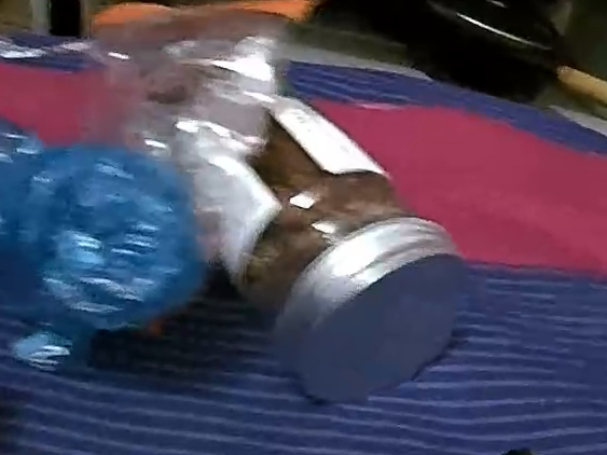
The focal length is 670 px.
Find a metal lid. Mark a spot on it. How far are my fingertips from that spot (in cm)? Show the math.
Where the fingertips would meet: pixel (218, 444), depth ≈ 12.9 cm
Metal lid: pixel (374, 308), depth ≈ 16.4 cm
Forward = object depth - fingertip depth = 16.4 - 12.9 = 3.5 cm
Right of the fingertips ≈ 4.0 cm
Down from the fingertips ≈ -2.5 cm
Distance = sqrt(forward^2 + right^2 + down^2) = sqrt(3.5^2 + 4.0^2 + (-2.5)^2) = 5.9 cm
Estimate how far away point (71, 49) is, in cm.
33.1
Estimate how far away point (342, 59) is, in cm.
74.2
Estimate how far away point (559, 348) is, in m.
0.200
